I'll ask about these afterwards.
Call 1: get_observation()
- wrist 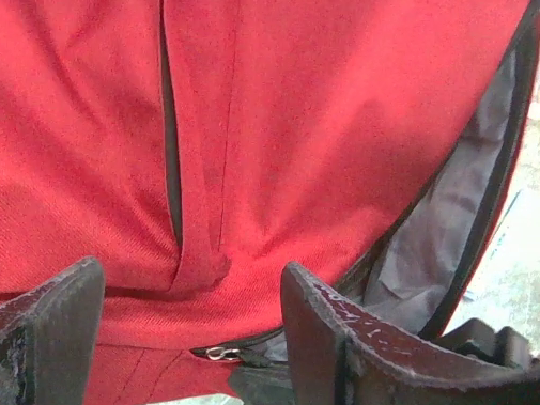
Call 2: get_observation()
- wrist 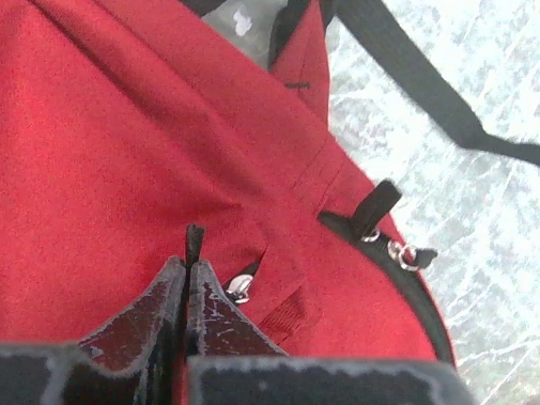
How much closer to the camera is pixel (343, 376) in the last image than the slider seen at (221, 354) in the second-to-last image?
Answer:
228 millimeters
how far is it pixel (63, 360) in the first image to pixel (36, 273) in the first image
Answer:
approx. 91 millimeters
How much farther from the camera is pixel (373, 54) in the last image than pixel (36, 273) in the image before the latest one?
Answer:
129 millimeters
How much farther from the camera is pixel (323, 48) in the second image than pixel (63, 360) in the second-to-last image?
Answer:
163 millimeters
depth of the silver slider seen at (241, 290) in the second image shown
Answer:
approx. 197 millimeters
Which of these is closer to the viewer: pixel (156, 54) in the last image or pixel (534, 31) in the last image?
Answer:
pixel (156, 54) in the last image
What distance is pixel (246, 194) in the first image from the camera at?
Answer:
approx. 244 millimeters
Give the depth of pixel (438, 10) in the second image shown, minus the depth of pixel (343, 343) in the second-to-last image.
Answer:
247 millimeters
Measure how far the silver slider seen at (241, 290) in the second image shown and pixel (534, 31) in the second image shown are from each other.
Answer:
approx. 328 millimeters
